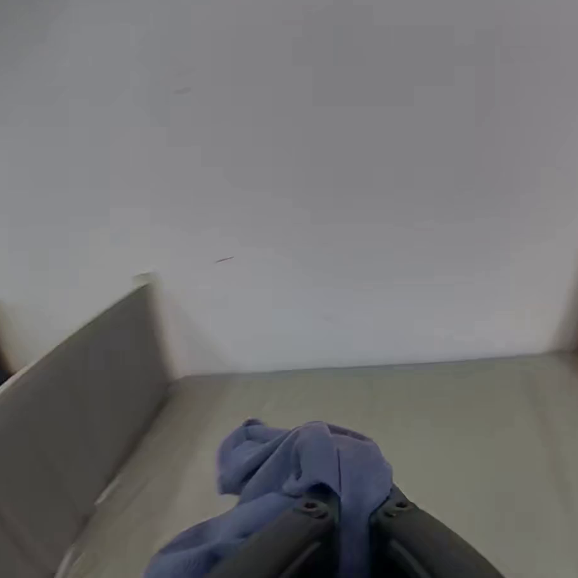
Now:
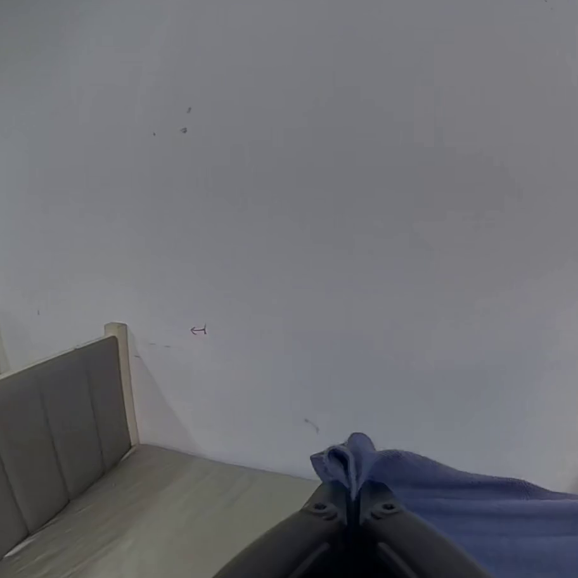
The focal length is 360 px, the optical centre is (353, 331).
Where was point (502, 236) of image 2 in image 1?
[461, 141]
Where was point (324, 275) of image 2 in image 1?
[322, 193]
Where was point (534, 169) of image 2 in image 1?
[480, 85]
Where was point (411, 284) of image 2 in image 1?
[393, 190]
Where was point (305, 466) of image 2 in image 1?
[330, 358]
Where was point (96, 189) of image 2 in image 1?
[97, 163]
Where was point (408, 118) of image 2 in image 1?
[370, 57]
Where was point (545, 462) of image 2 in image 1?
[525, 322]
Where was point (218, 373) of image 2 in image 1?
[244, 294]
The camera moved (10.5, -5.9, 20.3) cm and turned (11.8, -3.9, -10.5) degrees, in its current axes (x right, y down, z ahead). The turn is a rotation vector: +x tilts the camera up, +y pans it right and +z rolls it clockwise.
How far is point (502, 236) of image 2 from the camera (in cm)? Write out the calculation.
In image 1: (461, 141)
Lens distortion: too large to triangulate
Depth by eye: about 79.6 cm
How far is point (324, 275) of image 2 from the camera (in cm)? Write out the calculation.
In image 1: (322, 193)
Lens distortion: too large to triangulate
Depth by eye: about 86.1 cm
